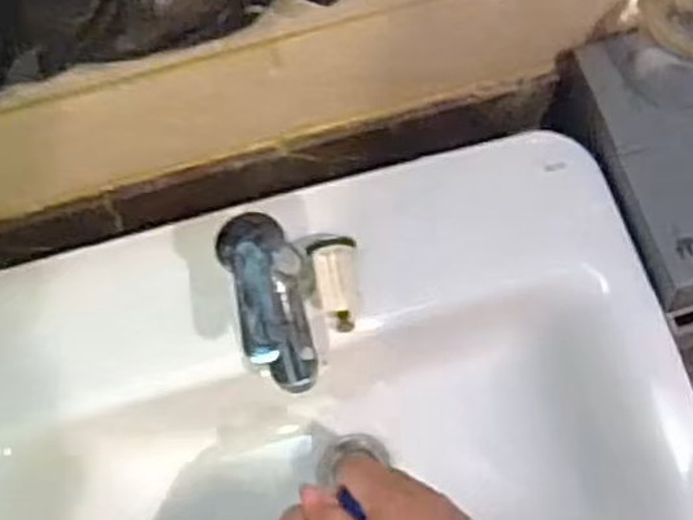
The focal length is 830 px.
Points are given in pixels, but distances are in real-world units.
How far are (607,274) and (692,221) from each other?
78 mm

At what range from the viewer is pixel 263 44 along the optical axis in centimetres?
62.7

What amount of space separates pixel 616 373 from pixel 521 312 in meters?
0.093

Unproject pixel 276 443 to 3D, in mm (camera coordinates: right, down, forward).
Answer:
(-58, 158, 733)

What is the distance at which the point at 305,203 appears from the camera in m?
0.683

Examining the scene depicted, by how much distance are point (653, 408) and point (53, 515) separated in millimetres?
448

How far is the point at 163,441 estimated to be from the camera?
700 mm

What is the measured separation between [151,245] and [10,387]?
0.472 ft

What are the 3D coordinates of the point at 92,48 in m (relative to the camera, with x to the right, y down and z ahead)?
(-0.134, -0.114, 0.498)

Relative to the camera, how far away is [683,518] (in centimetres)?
55.7

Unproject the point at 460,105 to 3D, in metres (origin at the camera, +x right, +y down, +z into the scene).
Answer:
(0.099, -0.131, 0.711)

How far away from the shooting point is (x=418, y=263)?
0.685 metres

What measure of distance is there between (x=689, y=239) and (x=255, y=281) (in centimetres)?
31.6

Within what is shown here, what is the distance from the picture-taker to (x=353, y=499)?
488 millimetres

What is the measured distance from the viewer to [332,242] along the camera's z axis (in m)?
0.642

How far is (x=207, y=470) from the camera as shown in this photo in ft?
2.336

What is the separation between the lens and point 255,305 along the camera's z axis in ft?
1.877

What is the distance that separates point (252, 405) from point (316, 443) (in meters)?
0.063
